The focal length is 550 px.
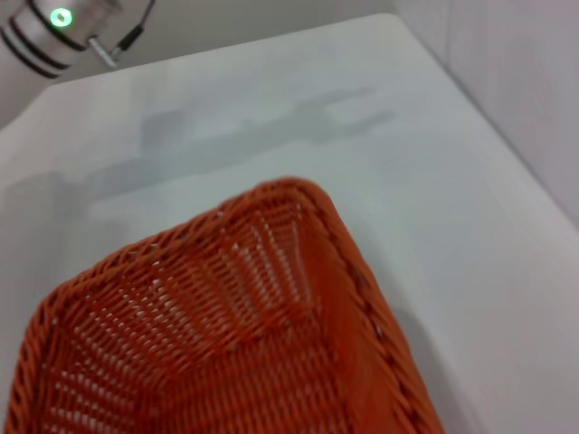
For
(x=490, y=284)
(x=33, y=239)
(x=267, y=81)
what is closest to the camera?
(x=490, y=284)

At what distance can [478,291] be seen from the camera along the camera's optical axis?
0.416 m

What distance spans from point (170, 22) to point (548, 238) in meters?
0.565

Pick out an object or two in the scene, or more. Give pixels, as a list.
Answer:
- basket (271, 306)

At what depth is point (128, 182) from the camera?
57.6cm

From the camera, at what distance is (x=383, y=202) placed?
49.7 cm

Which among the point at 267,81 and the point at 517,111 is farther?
the point at 267,81

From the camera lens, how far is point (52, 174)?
603mm

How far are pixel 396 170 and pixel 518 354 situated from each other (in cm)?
21.0

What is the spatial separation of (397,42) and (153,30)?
332 millimetres

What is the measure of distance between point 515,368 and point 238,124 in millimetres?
396

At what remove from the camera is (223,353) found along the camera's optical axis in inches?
17.39

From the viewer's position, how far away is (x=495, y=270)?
42.7cm

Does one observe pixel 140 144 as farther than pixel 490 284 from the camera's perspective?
Yes

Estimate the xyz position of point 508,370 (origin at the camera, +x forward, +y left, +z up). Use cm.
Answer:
(36.8, -14.2, -10.1)

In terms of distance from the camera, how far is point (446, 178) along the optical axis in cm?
50.6

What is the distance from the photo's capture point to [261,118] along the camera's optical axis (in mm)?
631

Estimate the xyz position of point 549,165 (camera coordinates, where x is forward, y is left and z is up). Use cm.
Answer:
(46.4, -21.3, 4.4)
